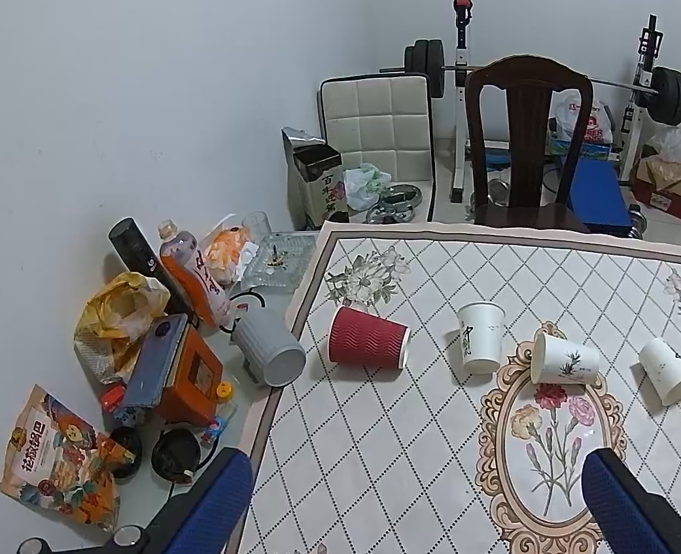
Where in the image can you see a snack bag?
(55, 459)

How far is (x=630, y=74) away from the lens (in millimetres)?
1664

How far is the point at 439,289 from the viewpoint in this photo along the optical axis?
689mm

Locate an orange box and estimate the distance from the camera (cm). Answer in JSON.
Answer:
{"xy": [193, 377], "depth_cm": 57.2}

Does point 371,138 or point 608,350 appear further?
point 371,138

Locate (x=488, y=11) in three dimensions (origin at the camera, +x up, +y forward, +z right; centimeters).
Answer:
(147.2, 171.4, 70.3)

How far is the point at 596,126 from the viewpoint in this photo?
5.632ft

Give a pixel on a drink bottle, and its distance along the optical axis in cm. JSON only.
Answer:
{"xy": [193, 276], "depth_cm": 65.2}

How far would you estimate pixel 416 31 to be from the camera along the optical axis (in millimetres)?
1916

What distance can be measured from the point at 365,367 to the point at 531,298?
1.009ft

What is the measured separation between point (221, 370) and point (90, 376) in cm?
24.3

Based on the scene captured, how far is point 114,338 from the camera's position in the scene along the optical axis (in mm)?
581

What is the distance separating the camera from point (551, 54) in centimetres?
177.5

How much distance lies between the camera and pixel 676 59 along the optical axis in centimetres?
145.4

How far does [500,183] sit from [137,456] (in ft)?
6.47

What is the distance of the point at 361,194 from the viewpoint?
137.2 centimetres

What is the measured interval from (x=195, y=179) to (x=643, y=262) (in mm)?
962

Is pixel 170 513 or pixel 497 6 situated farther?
pixel 497 6

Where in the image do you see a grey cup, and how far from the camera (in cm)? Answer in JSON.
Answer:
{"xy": [269, 348], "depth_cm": 57.8}

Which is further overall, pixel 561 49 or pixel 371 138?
pixel 561 49

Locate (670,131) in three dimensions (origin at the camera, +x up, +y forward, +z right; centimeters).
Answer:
(87.8, 151.8, 170.2)
